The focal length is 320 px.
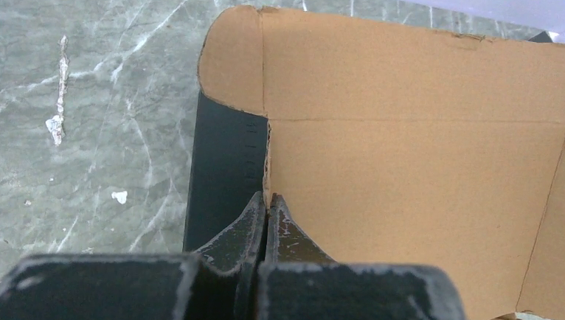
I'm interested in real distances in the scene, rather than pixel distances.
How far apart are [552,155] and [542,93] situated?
0.177 feet

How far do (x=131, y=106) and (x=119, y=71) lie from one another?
0.120 feet

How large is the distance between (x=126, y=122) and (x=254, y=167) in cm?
12.2

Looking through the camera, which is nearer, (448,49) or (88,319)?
(88,319)

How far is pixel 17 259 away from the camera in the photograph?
229 mm

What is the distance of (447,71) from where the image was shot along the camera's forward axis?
210 millimetres

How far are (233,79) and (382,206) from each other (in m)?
0.12

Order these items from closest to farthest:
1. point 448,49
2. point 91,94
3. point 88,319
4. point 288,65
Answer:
point 88,319 < point 288,65 < point 448,49 < point 91,94

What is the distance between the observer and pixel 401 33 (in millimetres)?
195

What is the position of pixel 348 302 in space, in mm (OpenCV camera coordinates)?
(7, 14, 31)

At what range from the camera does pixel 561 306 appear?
0.919 feet

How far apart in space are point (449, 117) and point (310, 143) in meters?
0.11

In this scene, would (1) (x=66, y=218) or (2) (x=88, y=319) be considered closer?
(2) (x=88, y=319)

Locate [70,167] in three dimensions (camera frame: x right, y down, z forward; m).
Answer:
(-0.173, 0.006, 0.259)

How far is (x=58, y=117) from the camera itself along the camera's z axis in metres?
0.27

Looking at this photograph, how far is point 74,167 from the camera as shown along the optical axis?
10.24 inches

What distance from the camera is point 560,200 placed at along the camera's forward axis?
266 mm

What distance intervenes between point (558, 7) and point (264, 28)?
2.306ft

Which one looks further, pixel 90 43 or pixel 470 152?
pixel 90 43

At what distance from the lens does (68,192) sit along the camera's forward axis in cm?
25.4

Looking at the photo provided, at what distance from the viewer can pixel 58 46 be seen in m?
0.28

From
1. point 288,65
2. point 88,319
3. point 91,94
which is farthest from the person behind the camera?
point 91,94

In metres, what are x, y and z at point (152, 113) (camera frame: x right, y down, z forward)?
(-0.121, -0.044, 0.297)
